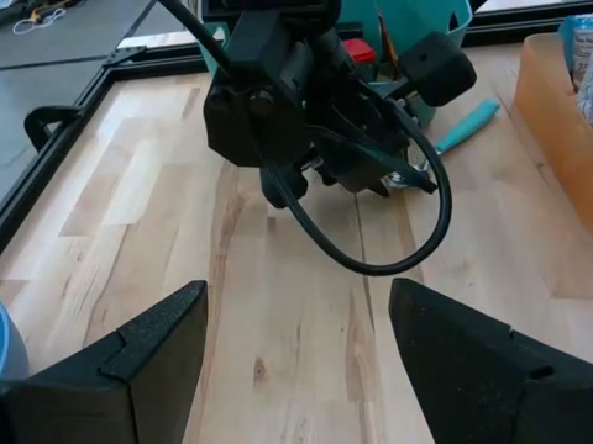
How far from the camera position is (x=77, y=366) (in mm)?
59

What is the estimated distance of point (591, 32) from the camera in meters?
0.41

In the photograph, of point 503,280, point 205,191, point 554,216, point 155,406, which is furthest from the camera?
point 205,191

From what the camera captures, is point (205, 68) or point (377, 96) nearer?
point (377, 96)

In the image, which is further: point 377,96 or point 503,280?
point 503,280

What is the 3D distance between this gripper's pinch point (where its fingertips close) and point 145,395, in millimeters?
54

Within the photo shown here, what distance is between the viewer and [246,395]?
26.7cm

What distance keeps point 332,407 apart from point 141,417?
22.3 centimetres

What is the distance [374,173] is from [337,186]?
115mm

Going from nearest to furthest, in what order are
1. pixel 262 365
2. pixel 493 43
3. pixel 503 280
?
pixel 262 365
pixel 503 280
pixel 493 43

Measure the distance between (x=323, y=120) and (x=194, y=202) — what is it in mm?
183

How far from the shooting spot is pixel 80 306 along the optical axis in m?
0.33

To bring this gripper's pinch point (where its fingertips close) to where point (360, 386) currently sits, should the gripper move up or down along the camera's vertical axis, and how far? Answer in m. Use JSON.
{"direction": "down", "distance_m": 0.089}

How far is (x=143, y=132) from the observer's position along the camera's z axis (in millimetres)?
514

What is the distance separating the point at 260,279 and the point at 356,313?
84 millimetres

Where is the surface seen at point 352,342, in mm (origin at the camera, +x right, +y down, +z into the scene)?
(40, 87, 291)

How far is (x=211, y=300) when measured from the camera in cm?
32.4

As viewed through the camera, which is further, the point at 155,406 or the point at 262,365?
the point at 262,365

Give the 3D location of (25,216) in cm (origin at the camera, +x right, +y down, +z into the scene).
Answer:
(-30.0, -0.6, 41.6)

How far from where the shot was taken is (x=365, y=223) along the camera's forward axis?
372 mm

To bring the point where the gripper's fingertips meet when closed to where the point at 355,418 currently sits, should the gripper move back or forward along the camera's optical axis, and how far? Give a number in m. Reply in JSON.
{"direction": "forward", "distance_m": 0.145}

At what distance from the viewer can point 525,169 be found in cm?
40.6

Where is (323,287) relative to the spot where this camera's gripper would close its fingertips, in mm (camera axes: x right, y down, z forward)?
(20, 33, 216)

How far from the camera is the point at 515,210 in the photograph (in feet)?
1.22

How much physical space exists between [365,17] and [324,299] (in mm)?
363

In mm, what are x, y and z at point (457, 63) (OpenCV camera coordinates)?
(111, -111, 289)

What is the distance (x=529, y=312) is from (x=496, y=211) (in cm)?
10.4
